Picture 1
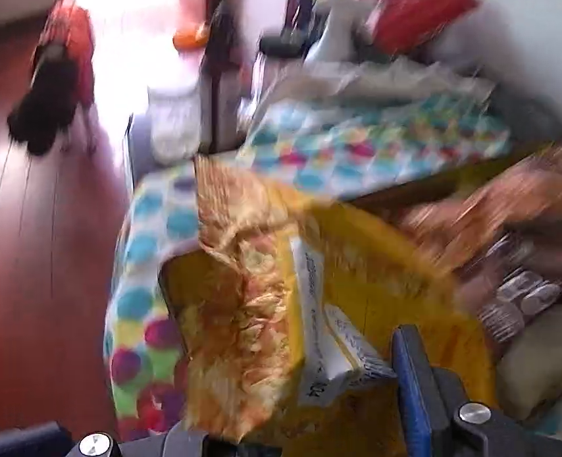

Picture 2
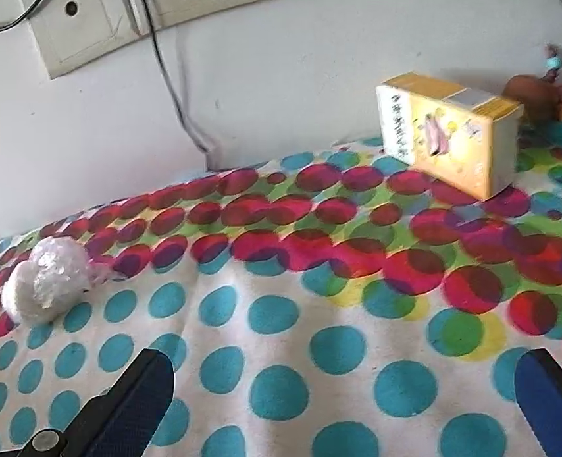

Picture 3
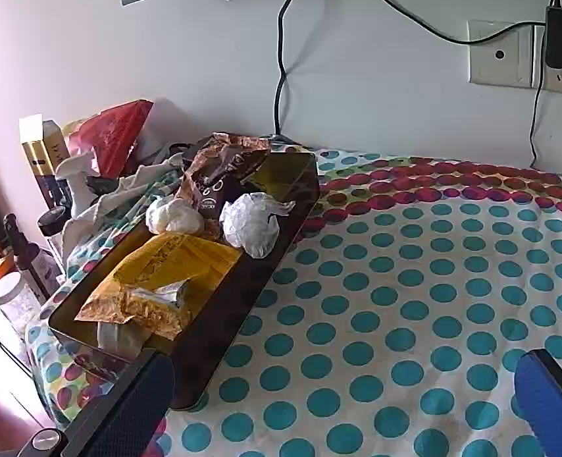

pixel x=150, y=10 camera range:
654 millimeters
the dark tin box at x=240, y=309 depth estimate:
352 millimeters
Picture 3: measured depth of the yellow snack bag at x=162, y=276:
328 millimeters
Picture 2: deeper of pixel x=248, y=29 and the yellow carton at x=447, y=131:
Pixel x=248, y=29
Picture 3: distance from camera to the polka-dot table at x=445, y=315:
314 millimeters
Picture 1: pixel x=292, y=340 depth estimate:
83 millimeters
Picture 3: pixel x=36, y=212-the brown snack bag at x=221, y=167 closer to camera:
The brown snack bag at x=221, y=167
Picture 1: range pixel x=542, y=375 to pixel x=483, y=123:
303 millimeters
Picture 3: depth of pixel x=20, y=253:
586 millimeters
